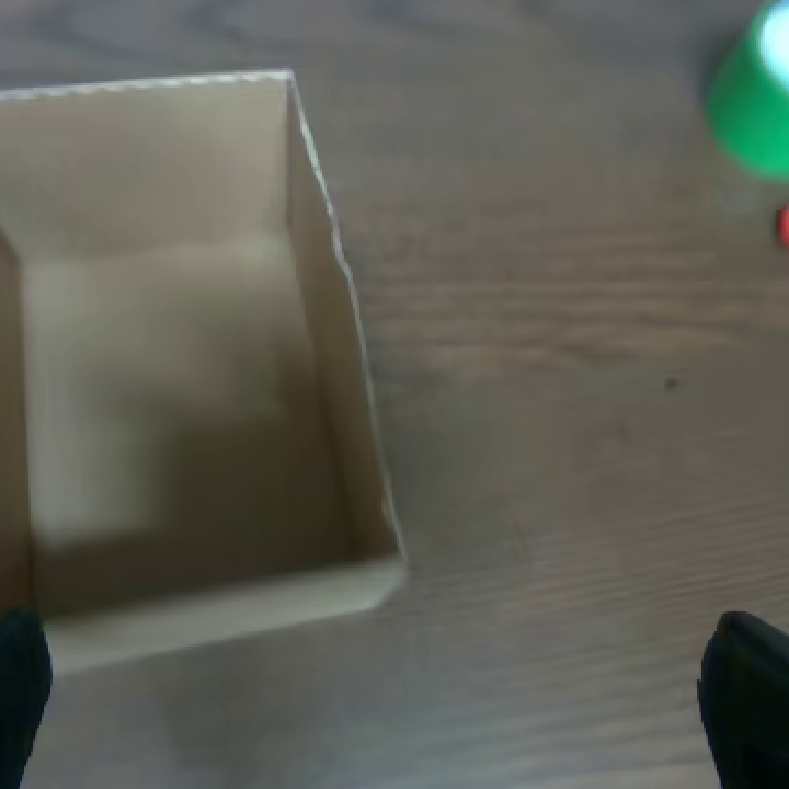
- Relative to the photo, should the green tape roll at 768,117 be pushed down or up so it arrives at the box at 18,384?
- down
- Does a forward move of 46 cm take the gripper's fingertips past the box at 18,384? True or false?
- true
- Imagine someone sliding the box at 18,384 over to the green tape roll at 768,117. Right or left, in the image?
- right
- Will moving the gripper forward by 80 cm undershoot the green tape roll at 768,117 at the fingertips? True or false?
- false
